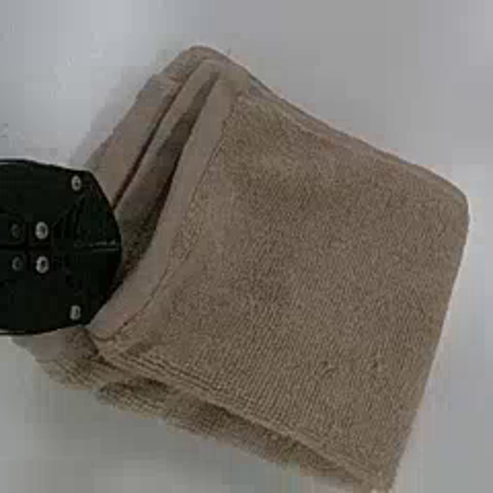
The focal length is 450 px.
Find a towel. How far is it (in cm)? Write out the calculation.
Pixel: (257, 339)
Edge pixels: (199, 432), (317, 121)
Apparent size = sqrt((317 - 199)^2 + (432 - 121)^2) = 333 px
Real size ≈ 17.4 cm
Depth = focal length * real size / apparent size = 450 * 17.4 / 333 = 23.5 cm
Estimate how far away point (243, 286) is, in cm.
22.1
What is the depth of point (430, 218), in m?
0.254
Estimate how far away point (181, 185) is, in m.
0.219
